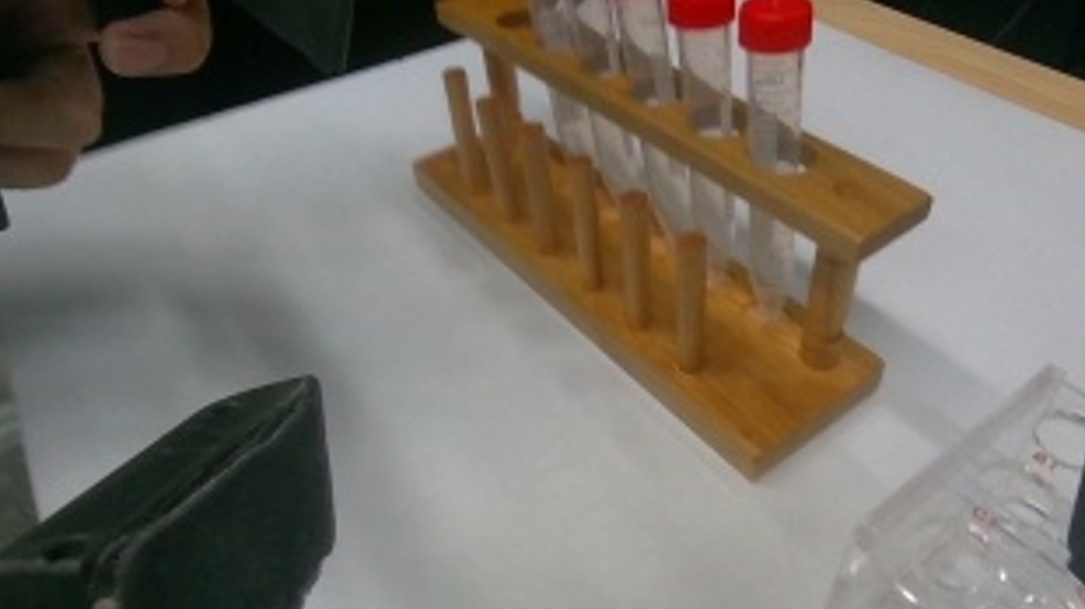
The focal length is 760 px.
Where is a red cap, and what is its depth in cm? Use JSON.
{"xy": [775, 12], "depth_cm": 21.1}
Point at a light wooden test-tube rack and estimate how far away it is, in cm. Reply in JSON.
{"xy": [754, 376], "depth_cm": 27.4}
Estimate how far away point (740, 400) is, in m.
0.265
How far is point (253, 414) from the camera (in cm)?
7.6
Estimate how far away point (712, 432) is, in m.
0.265
